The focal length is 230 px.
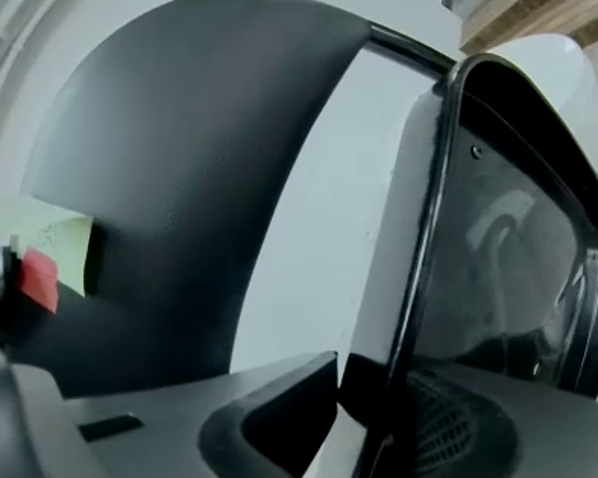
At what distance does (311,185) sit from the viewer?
899mm

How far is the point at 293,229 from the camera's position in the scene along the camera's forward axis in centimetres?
89.5

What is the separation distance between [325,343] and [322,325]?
83 mm

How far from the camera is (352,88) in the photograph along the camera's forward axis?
0.910 meters

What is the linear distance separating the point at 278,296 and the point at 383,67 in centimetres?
116.3

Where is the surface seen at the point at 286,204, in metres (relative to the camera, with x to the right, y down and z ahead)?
(-0.051, -0.134, 0.891)

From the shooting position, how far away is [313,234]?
2.947 feet

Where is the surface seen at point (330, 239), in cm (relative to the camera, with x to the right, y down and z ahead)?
(12.1, 0.0, 90.3)

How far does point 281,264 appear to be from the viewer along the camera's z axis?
0.892m

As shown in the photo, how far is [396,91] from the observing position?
0.921m

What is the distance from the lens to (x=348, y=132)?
907 mm

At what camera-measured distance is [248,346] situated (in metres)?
0.885

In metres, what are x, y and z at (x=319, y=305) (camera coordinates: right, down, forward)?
(0.076, 0.267, 0.900)

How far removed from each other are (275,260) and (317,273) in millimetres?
173

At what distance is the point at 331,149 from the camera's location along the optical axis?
2.963 feet

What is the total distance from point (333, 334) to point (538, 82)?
1.022 m

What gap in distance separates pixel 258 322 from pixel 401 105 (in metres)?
1.152
